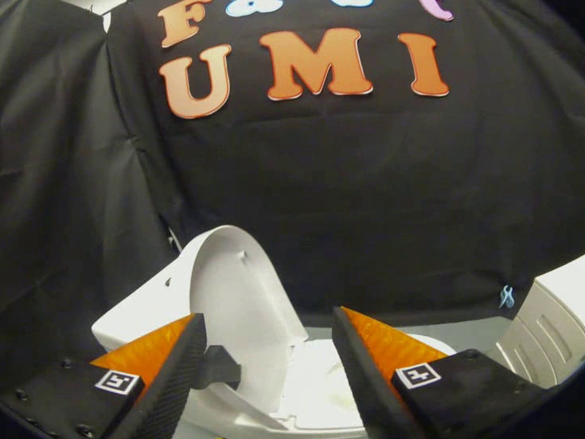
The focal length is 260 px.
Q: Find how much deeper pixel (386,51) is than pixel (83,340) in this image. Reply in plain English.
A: Along the optical axis, pixel (386,51) is offset behind pixel (83,340) by 0.152 m.
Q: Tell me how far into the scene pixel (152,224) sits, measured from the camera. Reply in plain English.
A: Looking through the camera, pixel (152,224) is about 0.974 m away.
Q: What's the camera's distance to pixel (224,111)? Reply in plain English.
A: By my estimate, pixel (224,111) is 0.918 m from the camera.
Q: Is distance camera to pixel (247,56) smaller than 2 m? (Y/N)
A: Y.
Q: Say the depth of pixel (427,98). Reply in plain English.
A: Pixel (427,98) has a depth from the camera of 0.812 m.
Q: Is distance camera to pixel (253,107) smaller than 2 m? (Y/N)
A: Y.
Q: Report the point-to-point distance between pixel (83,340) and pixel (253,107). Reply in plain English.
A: The actual distance between pixel (83,340) and pixel (253,107) is close to 1.210 m.
